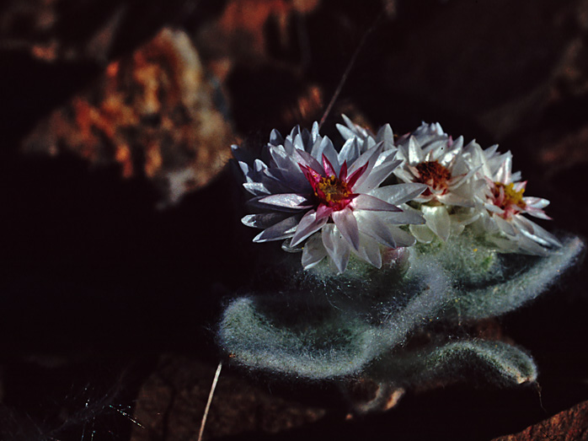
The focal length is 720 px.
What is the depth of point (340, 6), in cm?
20.8
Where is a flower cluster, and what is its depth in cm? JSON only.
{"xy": [386, 195], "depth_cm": 10.3}
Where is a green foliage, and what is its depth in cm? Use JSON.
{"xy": [390, 314], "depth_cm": 10.6}
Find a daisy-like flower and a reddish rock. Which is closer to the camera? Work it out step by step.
Daisy-like flower: at (328, 199), depth ≈ 9.9 cm
Reddish rock: at (146, 120), depth ≈ 15.6 cm
Compare the depths: 9.9 < 15.6
Closer: daisy-like flower
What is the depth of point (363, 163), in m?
0.101
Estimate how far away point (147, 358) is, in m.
0.117
